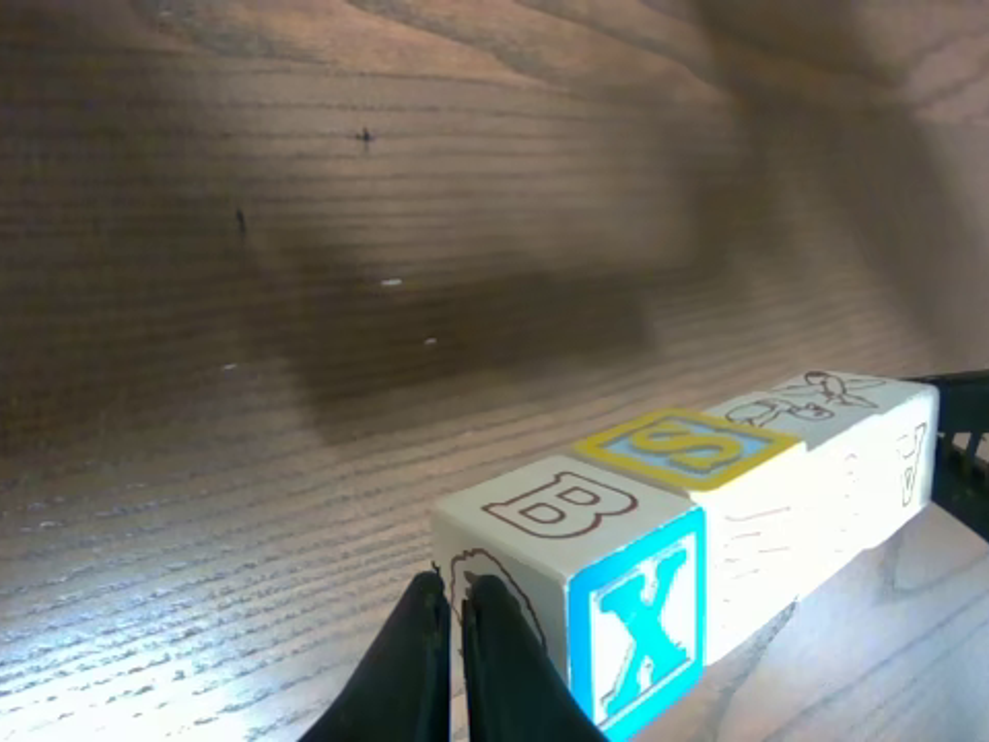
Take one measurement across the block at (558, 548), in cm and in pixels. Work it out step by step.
True span ~ 4.2 cm
Endpoints: (479, 486), (703, 661)
Span in the image = sqrt((703 - 479)**2 + (661 - 486)**2) = 284 px
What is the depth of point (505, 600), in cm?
8.2
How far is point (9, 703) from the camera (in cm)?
12.0
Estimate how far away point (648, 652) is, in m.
0.092
